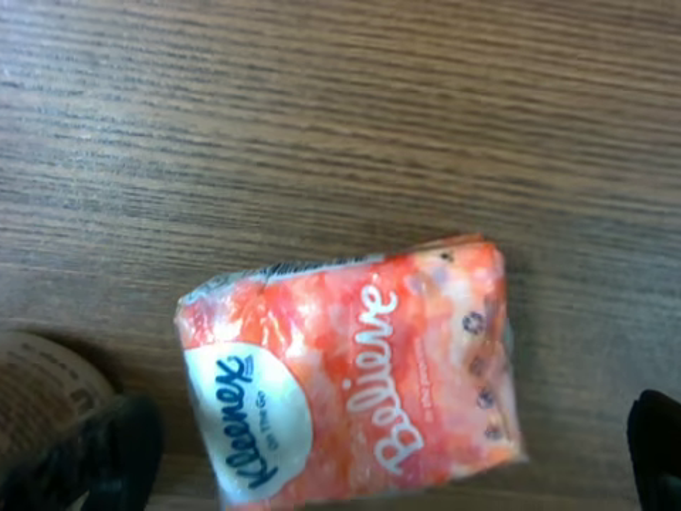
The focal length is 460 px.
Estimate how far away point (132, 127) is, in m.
0.12
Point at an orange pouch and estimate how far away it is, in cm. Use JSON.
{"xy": [349, 375], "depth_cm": 9.8}
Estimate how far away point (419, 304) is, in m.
0.10
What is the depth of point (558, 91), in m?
0.13
